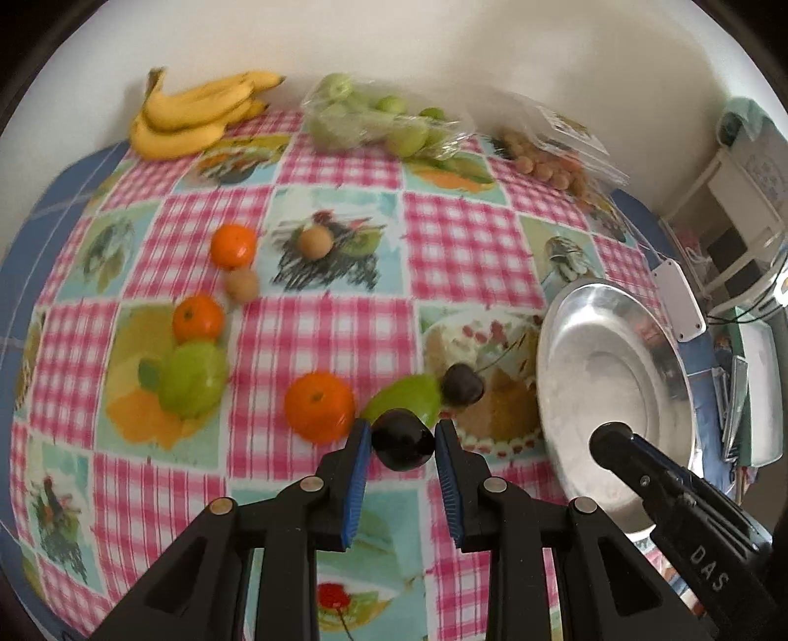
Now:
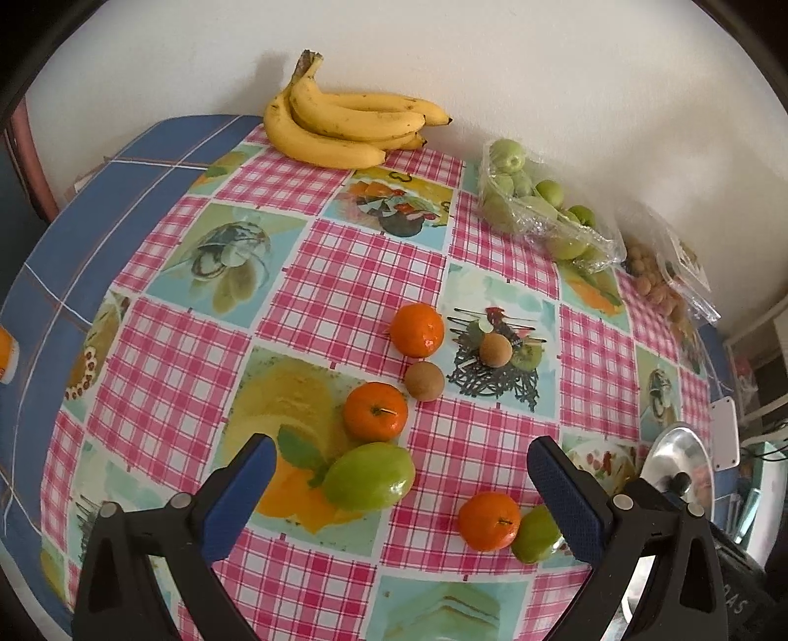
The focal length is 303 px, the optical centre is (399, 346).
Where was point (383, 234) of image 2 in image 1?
[219, 188]
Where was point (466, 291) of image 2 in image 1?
[292, 206]
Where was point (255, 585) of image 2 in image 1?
[138, 515]
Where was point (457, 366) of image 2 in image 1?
[281, 269]
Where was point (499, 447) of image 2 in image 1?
[333, 331]
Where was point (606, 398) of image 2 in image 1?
[481, 267]
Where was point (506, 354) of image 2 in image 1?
[320, 242]
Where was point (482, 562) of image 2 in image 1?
hidden
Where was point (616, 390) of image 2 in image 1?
[495, 259]
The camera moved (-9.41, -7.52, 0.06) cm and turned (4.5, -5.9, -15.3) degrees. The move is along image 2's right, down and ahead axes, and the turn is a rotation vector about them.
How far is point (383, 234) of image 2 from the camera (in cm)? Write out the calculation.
Match in image 1: (219, 188)
Lens distortion: too large to triangulate
Depth ≈ 25.9 cm
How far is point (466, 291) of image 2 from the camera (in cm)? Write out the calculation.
Match in image 1: (292, 206)
Lens distortion: too large to triangulate
Depth ≈ 25.3 cm
